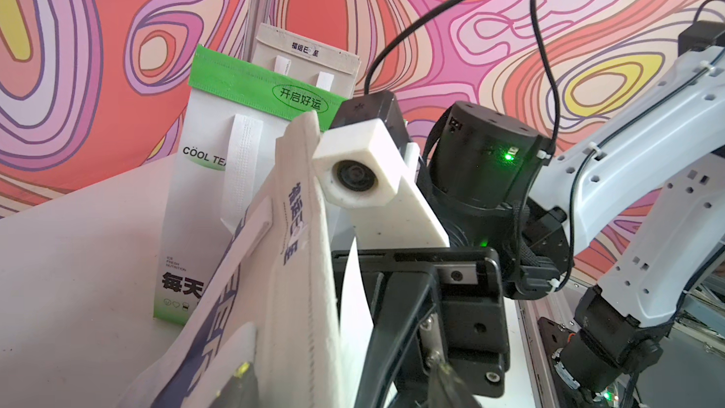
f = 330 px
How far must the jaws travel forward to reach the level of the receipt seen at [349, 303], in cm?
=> 4 cm from the fingertips.
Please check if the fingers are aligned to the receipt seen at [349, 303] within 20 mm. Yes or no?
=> Yes
